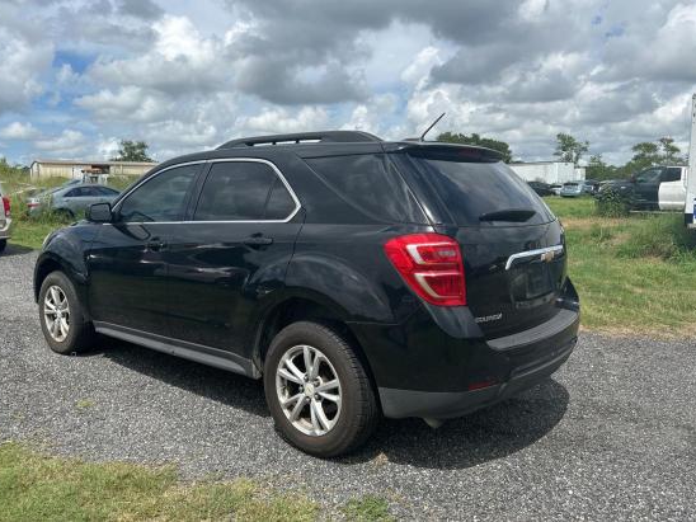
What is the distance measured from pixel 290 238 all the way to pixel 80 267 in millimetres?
2407

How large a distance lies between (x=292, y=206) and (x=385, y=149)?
65cm

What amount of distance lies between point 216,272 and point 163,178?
3.98 feet

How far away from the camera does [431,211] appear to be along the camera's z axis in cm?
322

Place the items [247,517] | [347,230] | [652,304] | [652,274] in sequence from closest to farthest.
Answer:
[247,517] → [347,230] → [652,304] → [652,274]

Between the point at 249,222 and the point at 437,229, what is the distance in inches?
49.9

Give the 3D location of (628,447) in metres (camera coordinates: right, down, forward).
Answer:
(1.64, 1.09, 3.67)

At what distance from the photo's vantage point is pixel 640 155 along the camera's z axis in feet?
258

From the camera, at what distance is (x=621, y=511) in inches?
117

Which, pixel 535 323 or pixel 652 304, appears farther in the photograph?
pixel 652 304

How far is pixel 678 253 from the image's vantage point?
36.8 feet

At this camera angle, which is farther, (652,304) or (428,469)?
(652,304)

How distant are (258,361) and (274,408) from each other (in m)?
0.32

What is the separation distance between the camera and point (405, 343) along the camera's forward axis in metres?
3.11

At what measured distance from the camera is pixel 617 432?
3898 millimetres

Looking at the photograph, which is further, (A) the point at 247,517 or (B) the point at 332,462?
(B) the point at 332,462

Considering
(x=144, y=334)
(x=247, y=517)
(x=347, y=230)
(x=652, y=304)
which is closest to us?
(x=247, y=517)

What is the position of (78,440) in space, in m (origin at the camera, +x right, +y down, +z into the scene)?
(-1.57, 1.04, 3.64)

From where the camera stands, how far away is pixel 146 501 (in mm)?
2941

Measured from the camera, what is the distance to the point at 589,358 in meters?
5.51

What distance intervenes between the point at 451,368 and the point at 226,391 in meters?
2.07

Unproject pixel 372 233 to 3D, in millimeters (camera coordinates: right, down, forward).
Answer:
(129, -146, 3268)

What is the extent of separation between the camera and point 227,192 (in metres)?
4.14
